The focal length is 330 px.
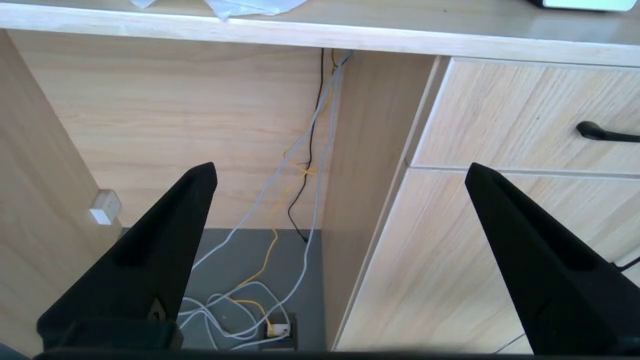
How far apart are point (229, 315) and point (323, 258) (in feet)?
1.097

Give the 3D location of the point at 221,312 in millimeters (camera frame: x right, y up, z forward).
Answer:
(-288, -375, 1005)

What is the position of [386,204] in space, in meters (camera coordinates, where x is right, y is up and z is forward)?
(0.091, -0.020, 0.428)

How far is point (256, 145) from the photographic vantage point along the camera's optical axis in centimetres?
91.7

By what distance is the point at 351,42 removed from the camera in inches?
10.61

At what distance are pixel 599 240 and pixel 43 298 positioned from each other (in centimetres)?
119.3

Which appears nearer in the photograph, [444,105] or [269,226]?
[444,105]

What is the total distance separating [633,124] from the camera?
35.4 cm

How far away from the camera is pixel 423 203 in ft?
1.339

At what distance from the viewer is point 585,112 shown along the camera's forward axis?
0.337 m

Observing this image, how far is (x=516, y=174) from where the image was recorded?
0.414 meters

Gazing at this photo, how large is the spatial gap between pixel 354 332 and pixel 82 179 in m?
0.838

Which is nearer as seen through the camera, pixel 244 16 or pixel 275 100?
pixel 244 16

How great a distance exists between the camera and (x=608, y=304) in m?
0.072

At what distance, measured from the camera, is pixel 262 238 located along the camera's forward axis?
1.150m

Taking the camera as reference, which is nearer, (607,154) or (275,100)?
(607,154)

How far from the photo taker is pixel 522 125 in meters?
0.347

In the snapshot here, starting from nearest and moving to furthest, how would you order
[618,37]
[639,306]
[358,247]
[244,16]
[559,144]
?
[639,306]
[244,16]
[618,37]
[559,144]
[358,247]

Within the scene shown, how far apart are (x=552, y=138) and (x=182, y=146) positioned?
2.774 feet

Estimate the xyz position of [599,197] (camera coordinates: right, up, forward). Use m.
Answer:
(0.406, -0.010, 0.465)

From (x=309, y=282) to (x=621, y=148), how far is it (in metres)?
0.866

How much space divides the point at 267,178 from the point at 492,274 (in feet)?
2.180

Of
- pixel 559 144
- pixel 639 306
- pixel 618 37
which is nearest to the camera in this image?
pixel 639 306
